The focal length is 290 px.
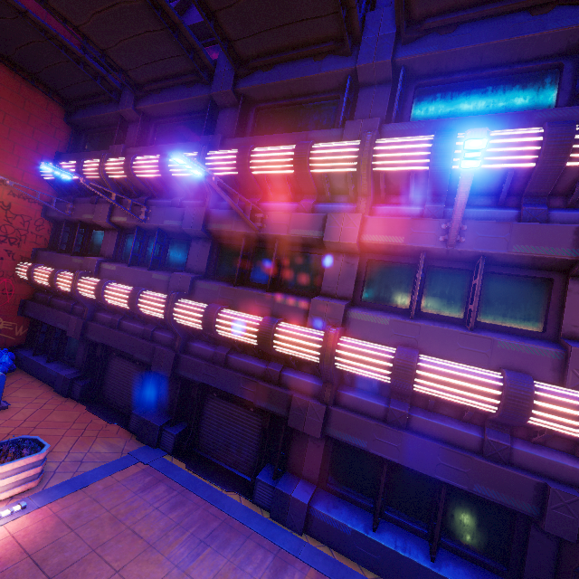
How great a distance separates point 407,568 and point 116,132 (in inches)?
669

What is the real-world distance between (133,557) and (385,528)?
16.9ft

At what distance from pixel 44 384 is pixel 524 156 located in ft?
56.3

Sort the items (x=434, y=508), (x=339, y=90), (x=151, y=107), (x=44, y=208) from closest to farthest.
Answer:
(x=434, y=508)
(x=339, y=90)
(x=151, y=107)
(x=44, y=208)

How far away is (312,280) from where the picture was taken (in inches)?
326

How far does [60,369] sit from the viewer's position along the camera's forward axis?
39.3 feet

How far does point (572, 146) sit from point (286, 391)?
7566 millimetres

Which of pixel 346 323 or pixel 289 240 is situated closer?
pixel 346 323

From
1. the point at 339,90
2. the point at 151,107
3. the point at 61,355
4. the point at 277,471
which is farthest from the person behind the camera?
the point at 61,355

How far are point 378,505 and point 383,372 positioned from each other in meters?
3.02

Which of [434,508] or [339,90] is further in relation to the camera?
[339,90]

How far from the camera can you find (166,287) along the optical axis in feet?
31.9

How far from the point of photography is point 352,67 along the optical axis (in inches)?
306

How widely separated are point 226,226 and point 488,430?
825 cm

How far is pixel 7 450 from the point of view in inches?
253

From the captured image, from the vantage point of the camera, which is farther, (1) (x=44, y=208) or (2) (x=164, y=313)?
(1) (x=44, y=208)

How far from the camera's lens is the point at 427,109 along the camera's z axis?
7.50 meters

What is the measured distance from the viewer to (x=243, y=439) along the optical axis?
843 cm

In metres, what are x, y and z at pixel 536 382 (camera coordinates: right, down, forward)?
(4.35, 1.63, 5.09)

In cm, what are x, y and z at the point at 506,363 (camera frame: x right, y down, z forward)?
(418, 142, 559)

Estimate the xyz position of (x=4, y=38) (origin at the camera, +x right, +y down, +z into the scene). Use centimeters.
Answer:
(-1033, -911, 1051)

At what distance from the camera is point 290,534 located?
668cm

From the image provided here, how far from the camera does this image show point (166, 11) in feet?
26.9
